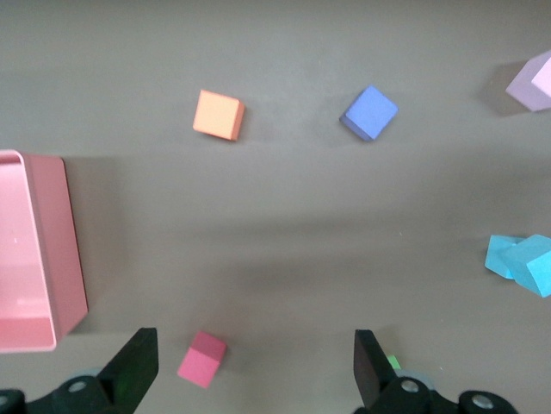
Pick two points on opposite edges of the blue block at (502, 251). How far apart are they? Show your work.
Real size ≈ 6.4 cm
Opposite edges: (497, 273), (507, 236)
Size in the image = sqrt((507 - 497)^2 + (273 - 236)^2) = 38 px
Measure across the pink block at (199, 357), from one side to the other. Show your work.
Real size ≈ 5.9 cm
Opposite edges: (188, 352), (218, 367)
Size in the image = sqrt((218 - 188)^2 + (367 - 352)^2) = 34 px
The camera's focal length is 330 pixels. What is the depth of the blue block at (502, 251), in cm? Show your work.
Depth = focal length * real size / size in the image = 330 * 6.4 / 38 = 55.6 cm
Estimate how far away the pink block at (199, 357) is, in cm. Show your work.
Depth = focal length * real size / size in the image = 330 * 5.9 / 34 = 57.3 cm
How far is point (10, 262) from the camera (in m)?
0.624
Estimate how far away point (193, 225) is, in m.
0.601
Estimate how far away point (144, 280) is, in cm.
62.3
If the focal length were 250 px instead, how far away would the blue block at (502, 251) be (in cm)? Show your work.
Depth = focal length * real size / size in the image = 250 * 6.4 / 38 = 42.1 cm
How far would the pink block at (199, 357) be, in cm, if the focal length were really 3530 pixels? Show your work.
Depth = focal length * real size / size in the image = 3530 * 5.9 / 34 = 612.6 cm
